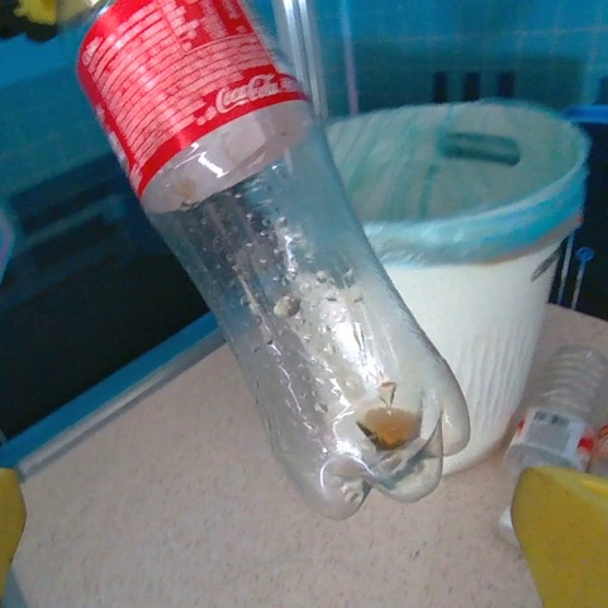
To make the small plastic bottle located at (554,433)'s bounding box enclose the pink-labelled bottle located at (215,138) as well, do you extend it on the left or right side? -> Left.
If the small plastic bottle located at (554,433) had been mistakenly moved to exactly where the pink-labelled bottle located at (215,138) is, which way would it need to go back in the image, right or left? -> Right.
